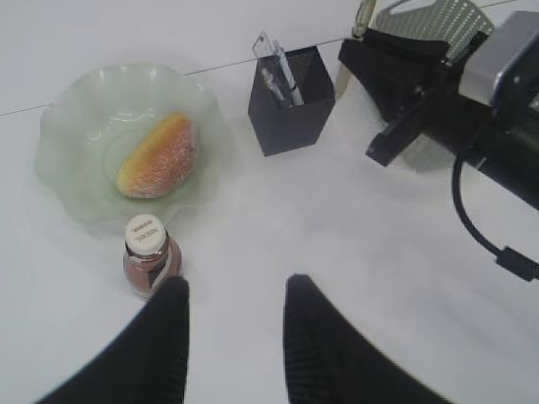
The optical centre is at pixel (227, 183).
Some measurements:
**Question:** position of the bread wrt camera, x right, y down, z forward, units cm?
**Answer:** (-7.5, -2.3, 53.3)

